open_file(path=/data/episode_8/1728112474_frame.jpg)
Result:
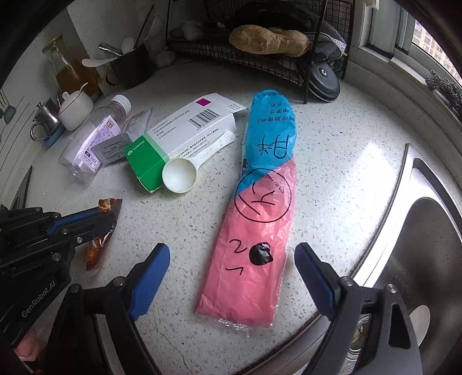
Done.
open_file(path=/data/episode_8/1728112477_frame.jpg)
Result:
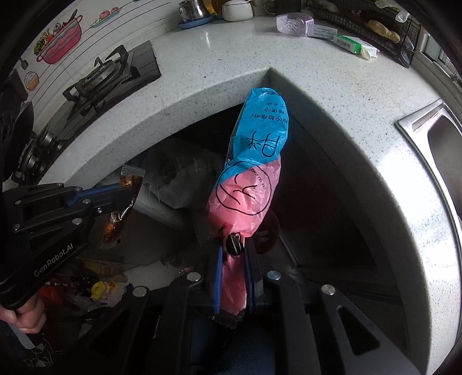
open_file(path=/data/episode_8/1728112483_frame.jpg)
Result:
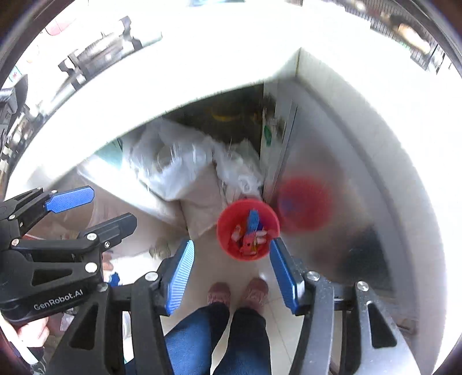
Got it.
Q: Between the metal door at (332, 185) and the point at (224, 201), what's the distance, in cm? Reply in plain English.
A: It's about 56.2 cm.
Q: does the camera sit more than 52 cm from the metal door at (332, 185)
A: nope
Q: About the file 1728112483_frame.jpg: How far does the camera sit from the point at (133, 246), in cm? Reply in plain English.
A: 88.3 cm from the camera.
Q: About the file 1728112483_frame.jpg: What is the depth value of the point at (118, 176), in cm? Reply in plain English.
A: Looks like 32.8 cm.
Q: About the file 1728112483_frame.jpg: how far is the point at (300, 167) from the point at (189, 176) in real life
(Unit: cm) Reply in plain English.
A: 27.9 cm or so.
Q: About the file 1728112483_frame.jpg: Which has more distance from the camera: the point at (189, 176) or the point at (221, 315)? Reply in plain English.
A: I think the point at (221, 315).
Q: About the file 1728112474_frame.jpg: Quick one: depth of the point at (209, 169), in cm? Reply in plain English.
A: 16.5 cm, roughly.
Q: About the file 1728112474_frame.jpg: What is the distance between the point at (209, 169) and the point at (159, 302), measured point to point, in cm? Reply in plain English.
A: Somewhere around 12.8 cm.
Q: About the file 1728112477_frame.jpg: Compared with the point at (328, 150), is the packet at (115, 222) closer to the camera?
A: yep
